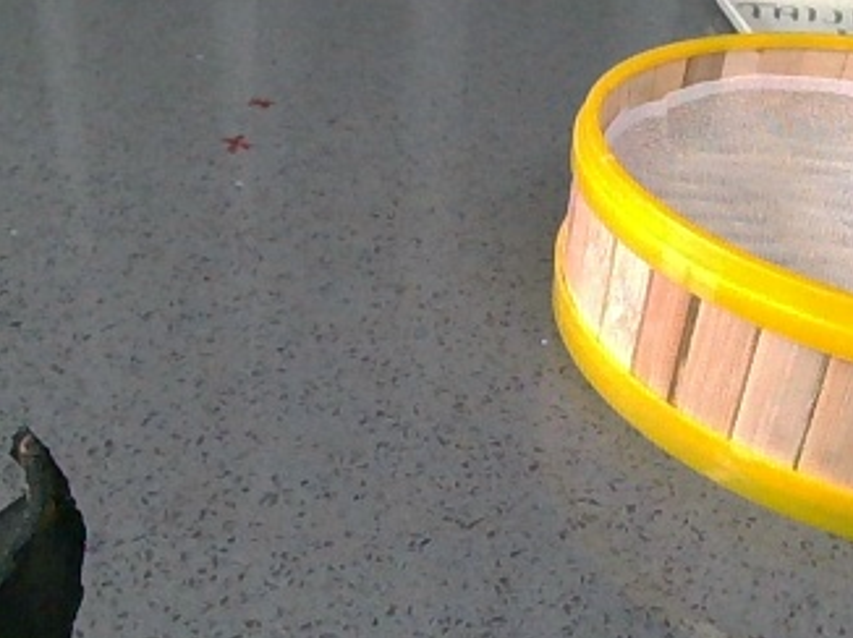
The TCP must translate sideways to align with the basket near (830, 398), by 9 centimetres right.
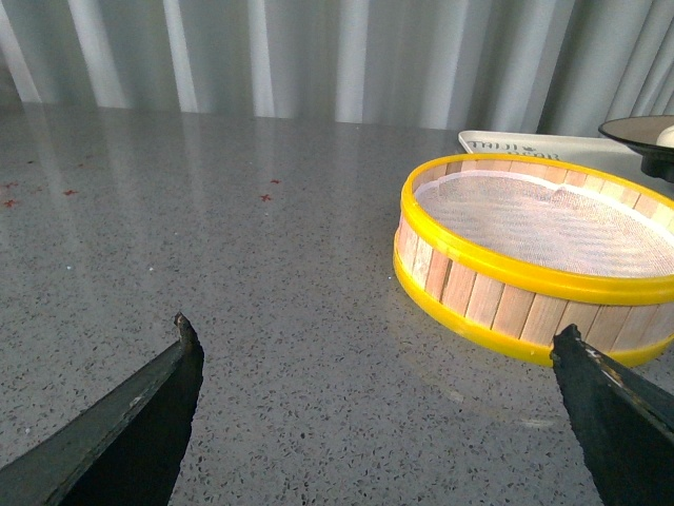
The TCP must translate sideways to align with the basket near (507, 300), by 9 centimetres right.
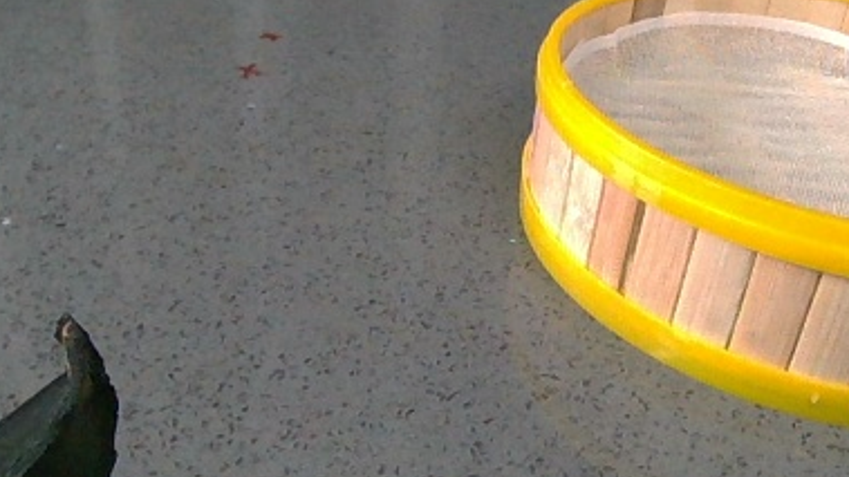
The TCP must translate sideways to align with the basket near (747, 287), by 9 centimetres right.
